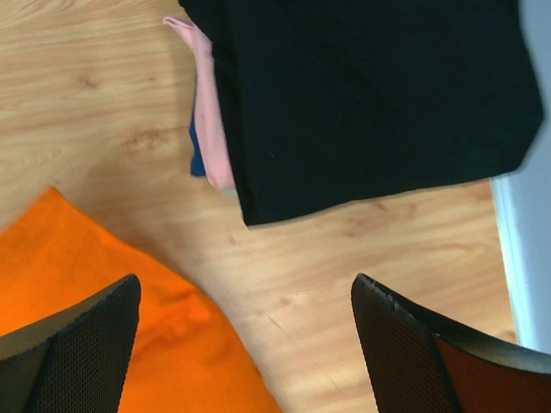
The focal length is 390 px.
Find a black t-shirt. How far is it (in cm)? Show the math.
Position in the image: (375, 91)
Edges: (194, 111), (528, 53)
Size in pixels = √((528 − 194)² + (111 − 53)²) = 339 px
Real size ≈ 25.7 cm
Depth = focal length × real size ÷ size in pixels = 390 × 25.7 ÷ 339 = 29.6 cm
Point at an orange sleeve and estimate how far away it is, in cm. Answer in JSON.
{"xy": [173, 383], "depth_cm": 37.5}
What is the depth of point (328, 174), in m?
0.278
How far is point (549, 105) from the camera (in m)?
0.416
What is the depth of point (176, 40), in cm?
37.0
